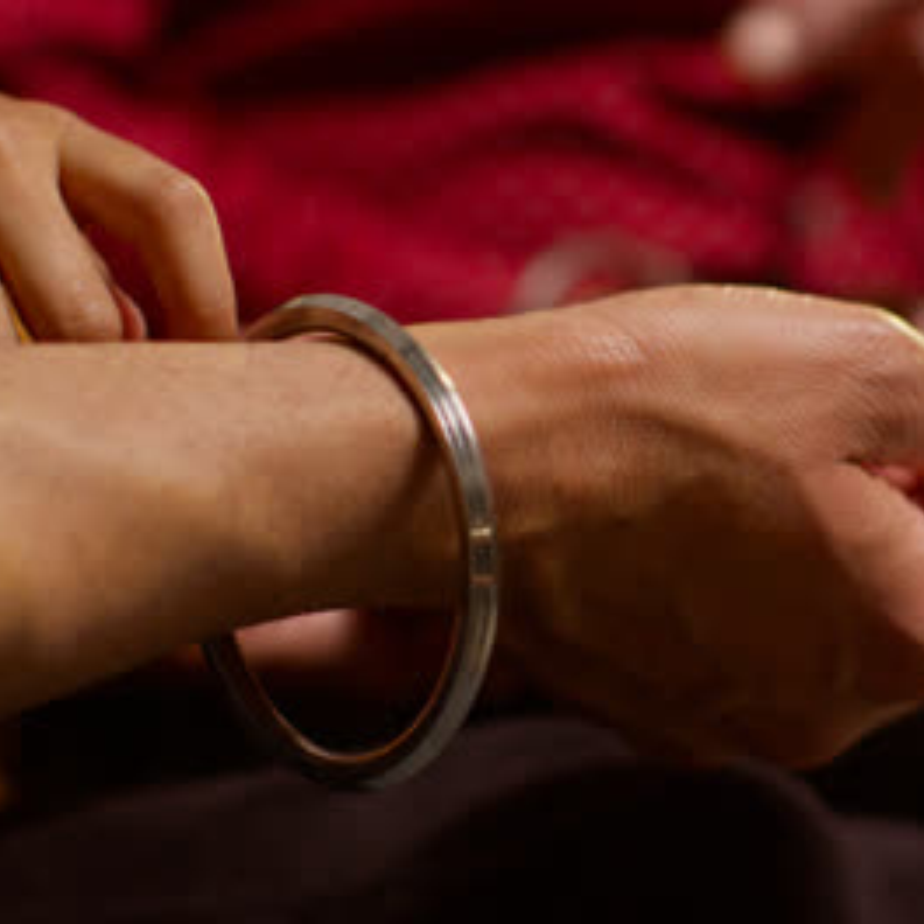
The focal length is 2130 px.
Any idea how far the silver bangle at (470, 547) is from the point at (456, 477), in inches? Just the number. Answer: 0.5
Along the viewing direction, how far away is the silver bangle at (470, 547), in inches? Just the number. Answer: 13.7
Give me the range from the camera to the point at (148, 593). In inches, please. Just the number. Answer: 13.1
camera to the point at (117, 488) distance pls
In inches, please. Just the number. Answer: 12.8
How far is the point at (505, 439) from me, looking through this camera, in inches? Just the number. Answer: 14.2
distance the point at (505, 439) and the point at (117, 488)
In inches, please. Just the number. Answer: 2.6
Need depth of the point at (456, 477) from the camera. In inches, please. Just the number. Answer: 13.6
